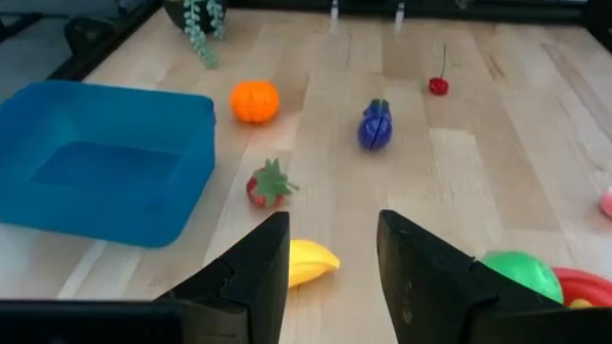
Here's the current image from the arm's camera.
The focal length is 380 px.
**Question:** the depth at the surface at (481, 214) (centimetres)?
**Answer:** Seen from the camera, the surface at (481, 214) lies at a depth of 32.4 centimetres.

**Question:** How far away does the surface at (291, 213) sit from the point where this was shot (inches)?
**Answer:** In this image, the depth of the surface at (291, 213) is roughly 12.7 inches.

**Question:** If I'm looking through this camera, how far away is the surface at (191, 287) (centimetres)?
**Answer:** The surface at (191, 287) sits 6.5 centimetres from the camera.

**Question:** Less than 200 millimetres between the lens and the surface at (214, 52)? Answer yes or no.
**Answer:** no

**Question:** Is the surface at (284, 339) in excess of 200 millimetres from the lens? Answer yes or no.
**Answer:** yes

